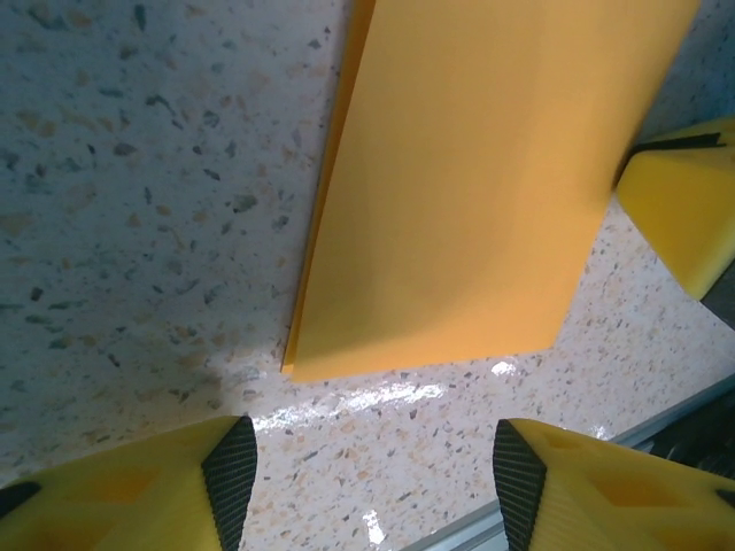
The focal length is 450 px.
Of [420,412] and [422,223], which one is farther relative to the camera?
[420,412]

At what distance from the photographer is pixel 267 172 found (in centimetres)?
8.0

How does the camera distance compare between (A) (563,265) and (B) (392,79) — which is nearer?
(B) (392,79)

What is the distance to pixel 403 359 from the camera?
11.6 cm

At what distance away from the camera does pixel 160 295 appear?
0.261 feet

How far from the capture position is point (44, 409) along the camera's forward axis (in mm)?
77

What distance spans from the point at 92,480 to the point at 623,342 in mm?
197

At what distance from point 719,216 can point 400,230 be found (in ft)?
0.25

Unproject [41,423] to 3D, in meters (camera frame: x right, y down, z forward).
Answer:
(-0.058, 0.026, 0.078)

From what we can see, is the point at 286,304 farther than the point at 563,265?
No

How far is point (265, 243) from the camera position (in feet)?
0.28

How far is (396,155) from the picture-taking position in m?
0.09

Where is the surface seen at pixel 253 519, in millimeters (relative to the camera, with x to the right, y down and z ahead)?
(-30, 65, 117)

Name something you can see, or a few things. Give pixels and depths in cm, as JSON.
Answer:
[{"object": "table", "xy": [139, 172], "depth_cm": 7.0}]

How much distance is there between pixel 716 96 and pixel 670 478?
14.2cm

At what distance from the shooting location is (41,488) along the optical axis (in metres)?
0.06

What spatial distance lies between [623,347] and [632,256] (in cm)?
5.1

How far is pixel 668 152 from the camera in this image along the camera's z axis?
122 millimetres
